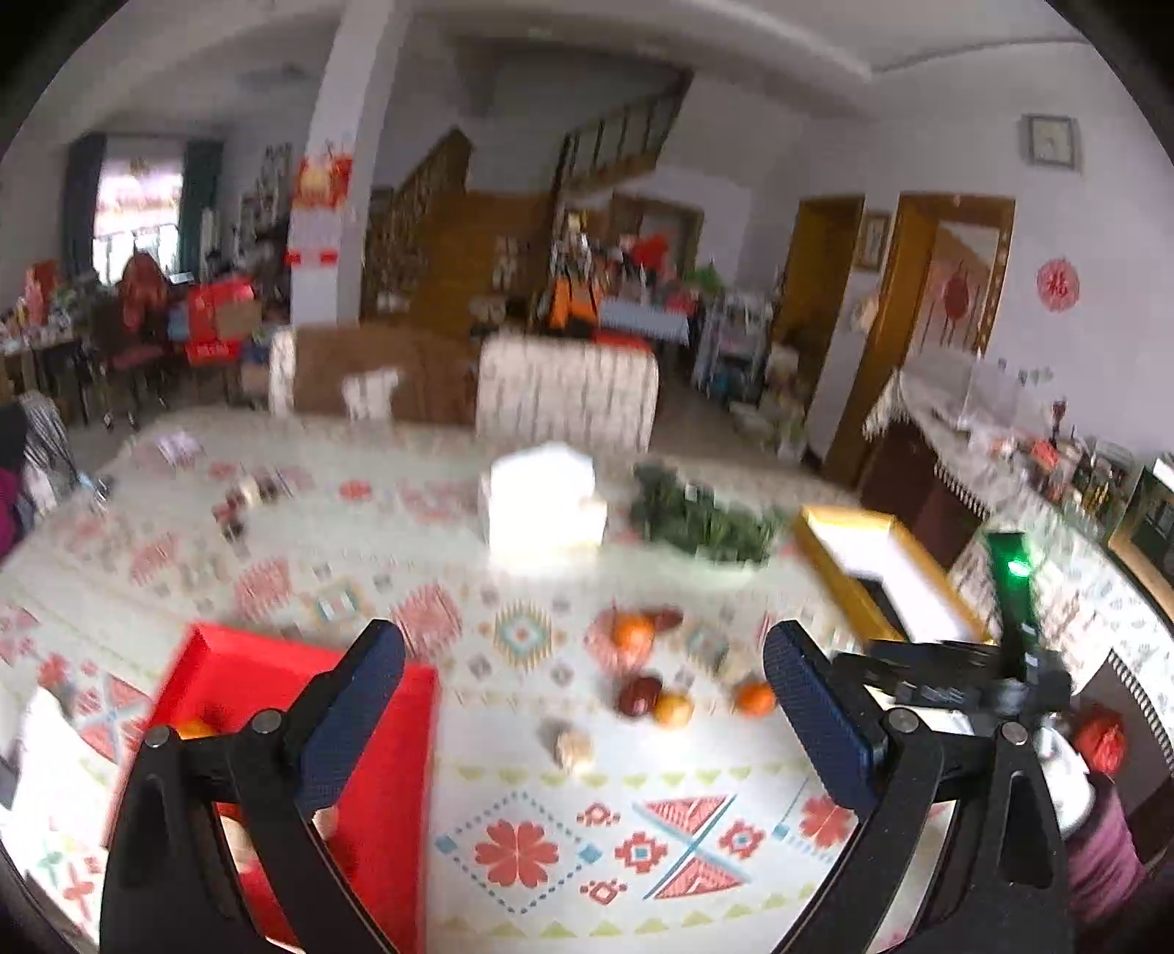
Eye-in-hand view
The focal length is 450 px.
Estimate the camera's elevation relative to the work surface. approximately 32.6 centimeters
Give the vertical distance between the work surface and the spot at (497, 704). approximately 0.0 centimeters
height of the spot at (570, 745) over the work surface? approximately 1.9 centimeters
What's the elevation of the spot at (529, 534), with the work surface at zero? approximately 2.3 centimeters
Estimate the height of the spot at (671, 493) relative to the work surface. approximately 5.6 centimeters
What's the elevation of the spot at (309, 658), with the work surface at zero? approximately 2.7 centimeters
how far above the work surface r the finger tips approximately 23.1 centimeters
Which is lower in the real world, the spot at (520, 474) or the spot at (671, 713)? the spot at (671, 713)
